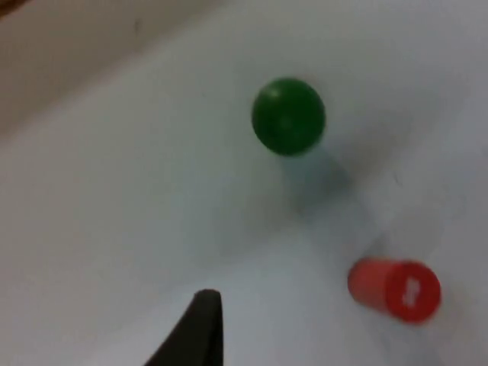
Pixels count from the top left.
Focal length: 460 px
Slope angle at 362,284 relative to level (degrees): 90
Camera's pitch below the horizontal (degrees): 79
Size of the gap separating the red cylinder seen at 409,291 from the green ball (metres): 0.070
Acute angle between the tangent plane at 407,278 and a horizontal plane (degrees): 1
